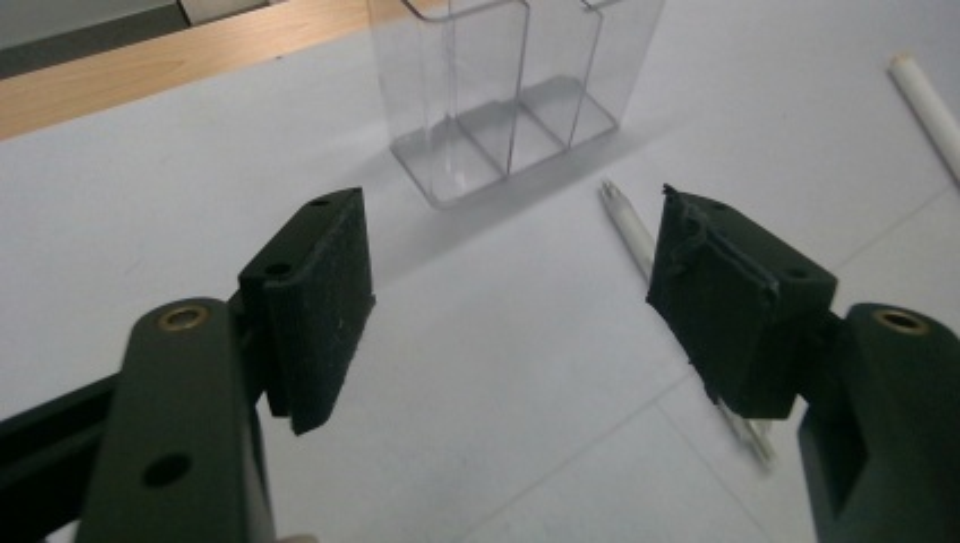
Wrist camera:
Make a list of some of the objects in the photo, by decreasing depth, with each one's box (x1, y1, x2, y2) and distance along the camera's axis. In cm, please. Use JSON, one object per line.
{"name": "silver pen", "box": [600, 179, 774, 468], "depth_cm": 24.9}
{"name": "clear plastic organizer", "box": [367, 0, 663, 206], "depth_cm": 20.8}

